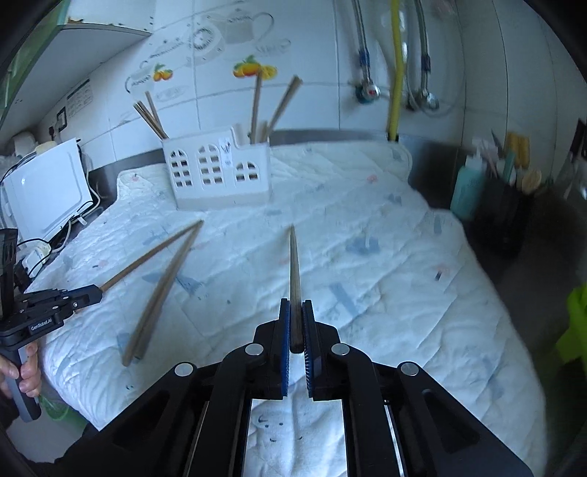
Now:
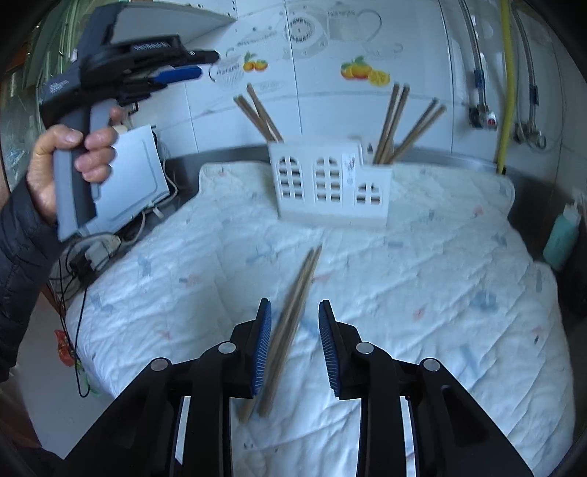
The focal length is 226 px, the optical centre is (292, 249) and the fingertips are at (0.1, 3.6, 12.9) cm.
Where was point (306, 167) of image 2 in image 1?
[191, 156]
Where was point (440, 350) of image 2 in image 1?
[306, 290]
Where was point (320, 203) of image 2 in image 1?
[206, 187]
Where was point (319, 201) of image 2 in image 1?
[205, 185]
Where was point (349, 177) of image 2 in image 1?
[227, 158]
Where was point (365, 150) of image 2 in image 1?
[245, 135]
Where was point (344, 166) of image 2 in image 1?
[221, 149]
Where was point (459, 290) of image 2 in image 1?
[336, 240]
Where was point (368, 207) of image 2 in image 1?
[247, 184]
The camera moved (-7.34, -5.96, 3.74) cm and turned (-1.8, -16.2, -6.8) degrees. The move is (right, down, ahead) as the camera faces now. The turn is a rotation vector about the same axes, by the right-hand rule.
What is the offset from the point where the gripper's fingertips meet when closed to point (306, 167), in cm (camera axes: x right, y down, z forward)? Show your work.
Same point in image 1: (191, 156)
Lens distortion: too large to triangulate
Depth ≈ 32.4 cm
Right of the camera ≈ 2.0 cm
Down from the camera ≈ -12.4 cm
Offset = (right, down, depth) − fingertips = (2.0, -12.4, 32.4) − (0.1, 3.6, 12.9) = (1.9, -16.0, 19.5) cm
Between the fingers? no
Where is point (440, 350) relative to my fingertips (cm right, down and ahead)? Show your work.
Same point in image 1: (306, 290)
Lens distortion: too large to triangulate
Depth ≈ 16.7 cm
Right of the camera ≈ 14.3 cm
Down from the camera ≈ 9.7 cm
Offset = (right, down, depth) − fingertips = (14.3, 9.7, 16.7) − (0.1, 3.6, 12.9) = (14.2, 6.1, 3.8) cm
Between the fingers? no
